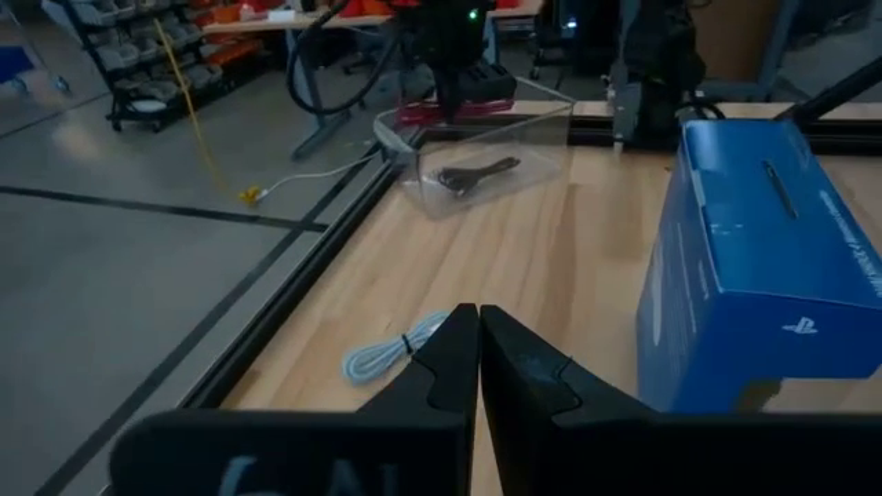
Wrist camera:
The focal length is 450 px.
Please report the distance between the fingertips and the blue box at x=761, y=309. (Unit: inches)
5.4 in.
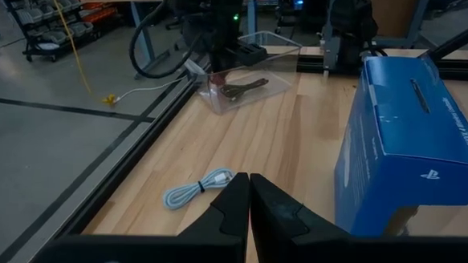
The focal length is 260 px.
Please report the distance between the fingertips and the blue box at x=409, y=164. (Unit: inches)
5.2 in.
